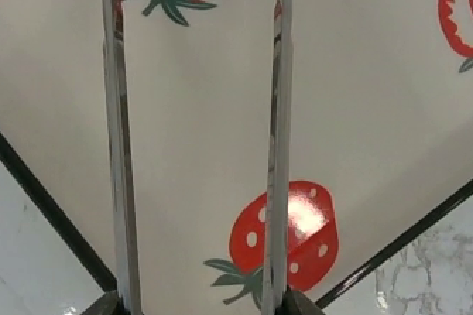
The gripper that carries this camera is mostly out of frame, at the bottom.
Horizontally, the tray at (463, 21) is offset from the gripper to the right.
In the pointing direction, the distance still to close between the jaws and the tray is 14.4 cm.
